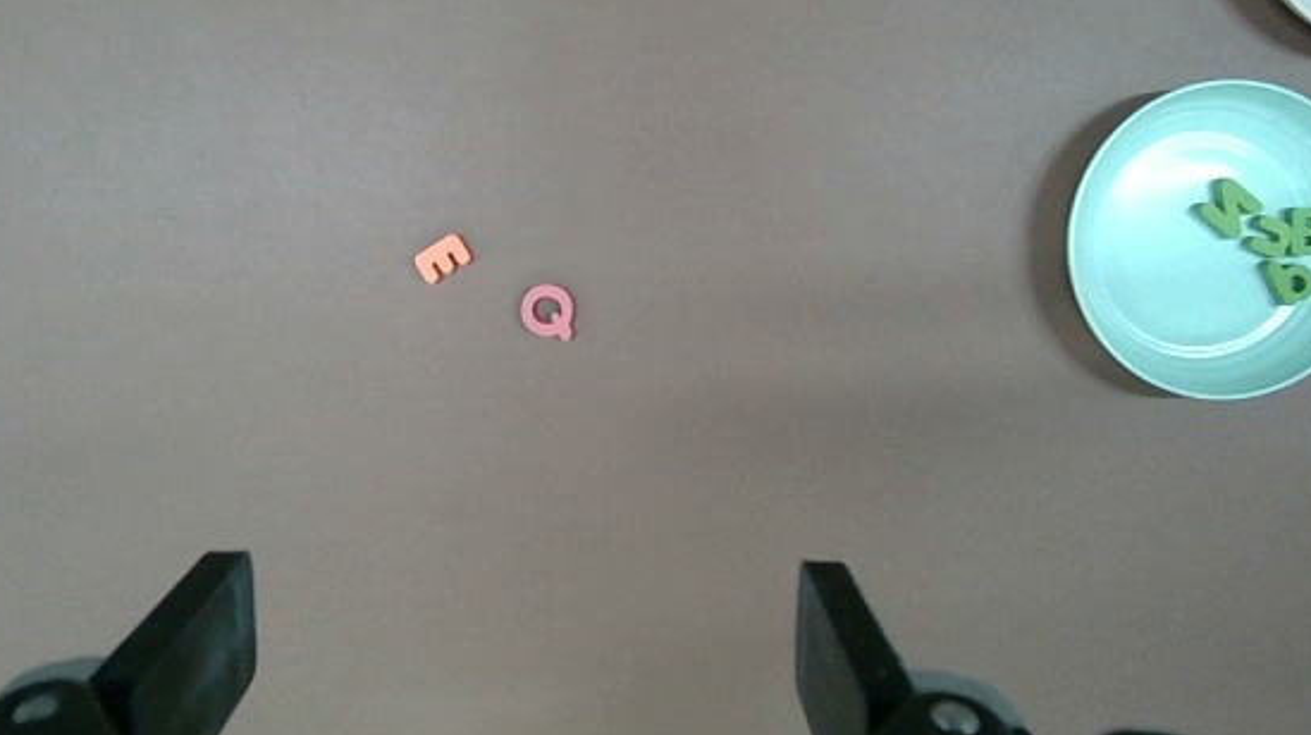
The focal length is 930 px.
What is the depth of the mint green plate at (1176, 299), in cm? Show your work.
Physical span ≈ 19.5 cm
Edge pixels: (1204, 84), (1204, 397)
Apparent span = 397 - 84 = 313 px
Distance from the camera = focal length × physical span / apparent span = 930 × 19.5 / 313 = 57.9 cm
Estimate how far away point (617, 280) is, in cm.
59.1
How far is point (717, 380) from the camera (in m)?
0.595
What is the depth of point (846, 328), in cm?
59.4
